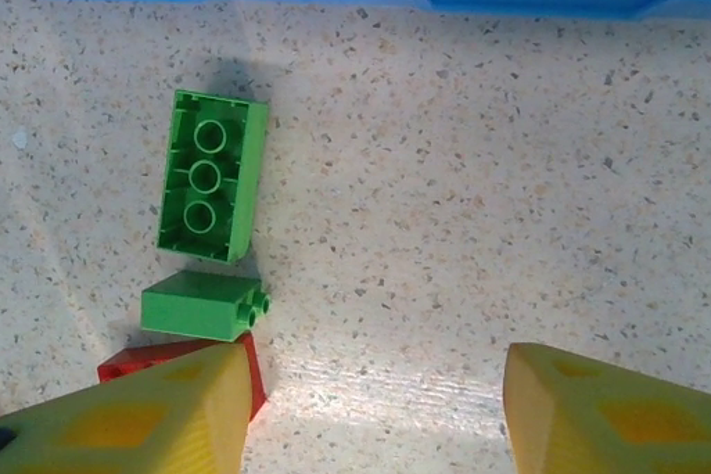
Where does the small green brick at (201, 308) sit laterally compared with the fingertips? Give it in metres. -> Probably 0.064 metres left.
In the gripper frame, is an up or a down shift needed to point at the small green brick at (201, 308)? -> Move the gripper down.
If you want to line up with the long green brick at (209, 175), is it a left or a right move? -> I'm going with left.
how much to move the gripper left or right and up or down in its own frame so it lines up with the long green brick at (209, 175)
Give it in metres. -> Move 0.065 metres left and 0.026 metres down.
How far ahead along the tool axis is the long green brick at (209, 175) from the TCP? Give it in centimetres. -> 12.6 centimetres in the pointing direction.
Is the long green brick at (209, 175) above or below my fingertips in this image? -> In the image, the long green brick at (209, 175) is above the fingertips.
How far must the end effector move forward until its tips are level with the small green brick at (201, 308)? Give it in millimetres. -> The small green brick at (201, 308): 91 millimetres.
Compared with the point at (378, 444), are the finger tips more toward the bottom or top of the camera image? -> The finger tips are closer to the top edge than the point at (378, 444).
